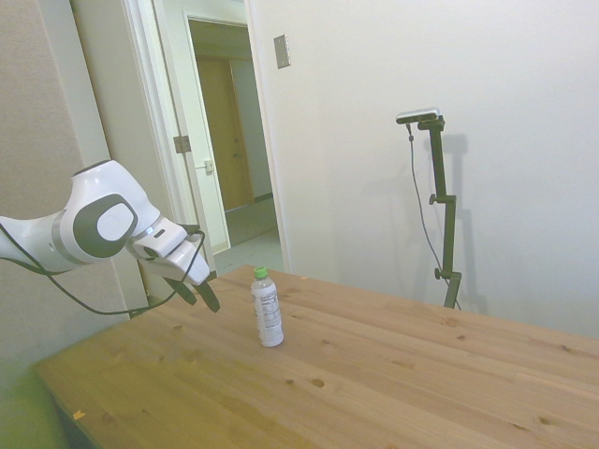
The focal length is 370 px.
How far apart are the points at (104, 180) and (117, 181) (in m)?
0.020
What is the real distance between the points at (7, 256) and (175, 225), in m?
0.247
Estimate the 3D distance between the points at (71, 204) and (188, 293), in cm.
31.8
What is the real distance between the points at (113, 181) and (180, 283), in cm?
27.2
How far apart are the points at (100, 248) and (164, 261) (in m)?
0.149
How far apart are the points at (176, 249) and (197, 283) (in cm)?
9.2
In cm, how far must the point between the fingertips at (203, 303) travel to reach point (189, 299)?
4.1
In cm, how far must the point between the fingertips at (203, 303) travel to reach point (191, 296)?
4.2
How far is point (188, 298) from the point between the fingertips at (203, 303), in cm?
4.2
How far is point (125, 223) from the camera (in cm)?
59.1
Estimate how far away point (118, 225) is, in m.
0.580
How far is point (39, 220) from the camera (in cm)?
59.5
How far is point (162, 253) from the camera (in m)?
0.626
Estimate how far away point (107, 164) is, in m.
0.608
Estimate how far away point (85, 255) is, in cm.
55.0
